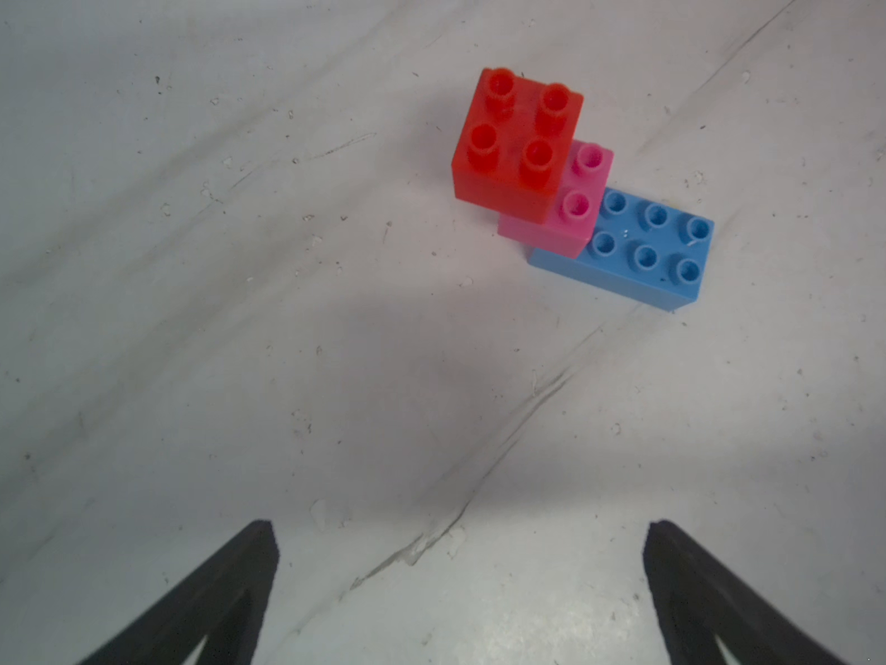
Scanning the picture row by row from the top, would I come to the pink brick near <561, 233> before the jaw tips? Yes.
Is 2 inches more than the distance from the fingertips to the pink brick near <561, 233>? no
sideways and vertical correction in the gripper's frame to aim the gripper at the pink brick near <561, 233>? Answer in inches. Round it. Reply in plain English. Move the gripper 1 inch right and 2 inches up.
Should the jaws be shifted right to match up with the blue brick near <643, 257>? yes
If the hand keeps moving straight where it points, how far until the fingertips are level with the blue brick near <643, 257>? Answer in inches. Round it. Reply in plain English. Something like 3 inches.
